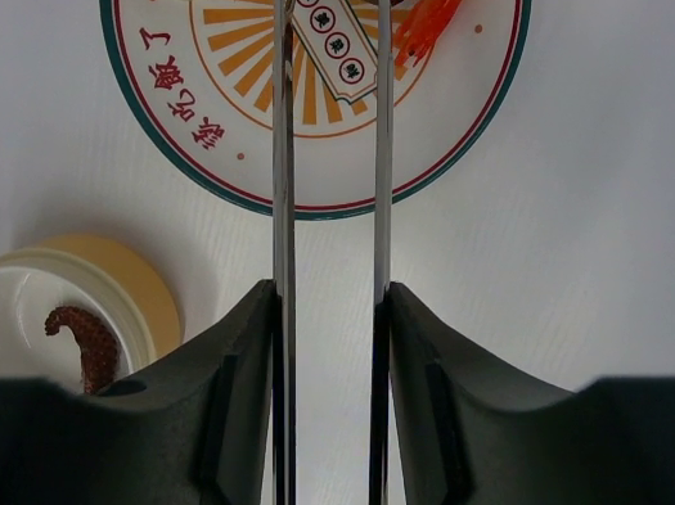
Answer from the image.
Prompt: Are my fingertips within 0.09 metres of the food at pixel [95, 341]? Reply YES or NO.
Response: NO

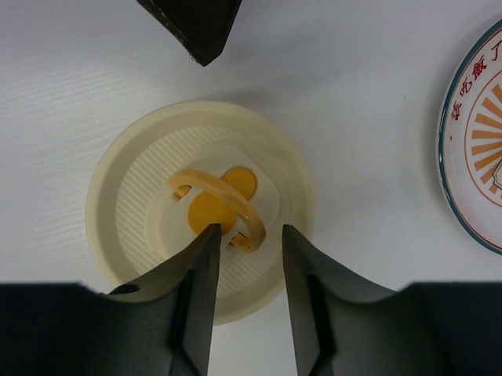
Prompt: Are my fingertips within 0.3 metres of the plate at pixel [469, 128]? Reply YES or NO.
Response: YES

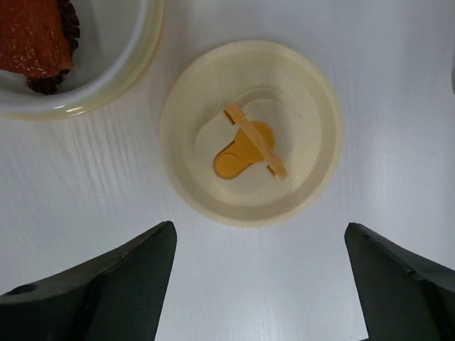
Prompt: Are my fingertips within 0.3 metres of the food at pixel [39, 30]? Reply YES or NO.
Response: YES

